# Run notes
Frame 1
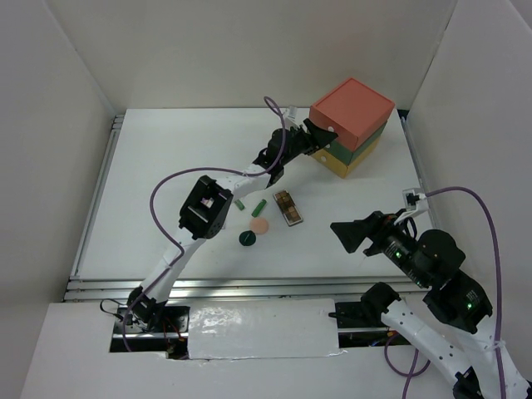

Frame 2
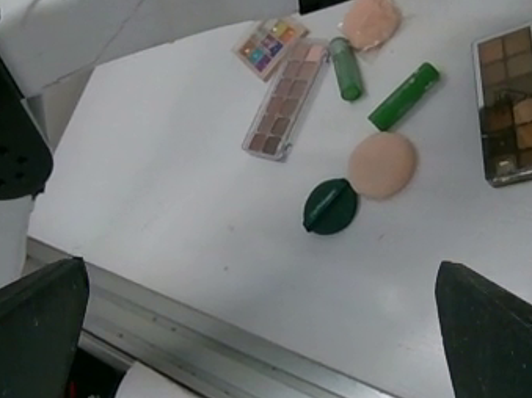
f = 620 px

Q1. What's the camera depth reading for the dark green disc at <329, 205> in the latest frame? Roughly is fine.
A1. Around 522 mm.

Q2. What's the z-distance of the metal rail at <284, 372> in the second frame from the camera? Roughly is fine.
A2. It's roughly 503 mm from the lens.

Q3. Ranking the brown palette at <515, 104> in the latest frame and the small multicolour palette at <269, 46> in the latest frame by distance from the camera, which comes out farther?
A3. The more distant is the small multicolour palette.

